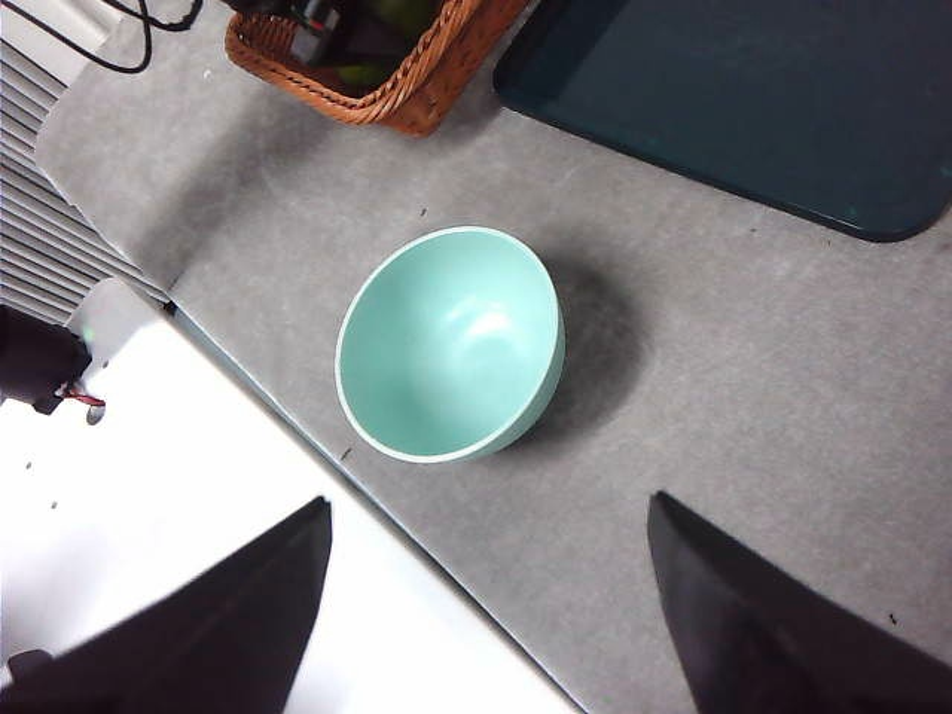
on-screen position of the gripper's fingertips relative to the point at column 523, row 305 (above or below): Below
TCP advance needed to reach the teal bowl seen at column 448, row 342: 25.1 centimeters
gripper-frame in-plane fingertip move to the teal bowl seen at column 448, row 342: Left by 2.3 centimeters and down by 5.8 centimeters
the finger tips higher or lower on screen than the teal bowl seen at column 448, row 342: Lower
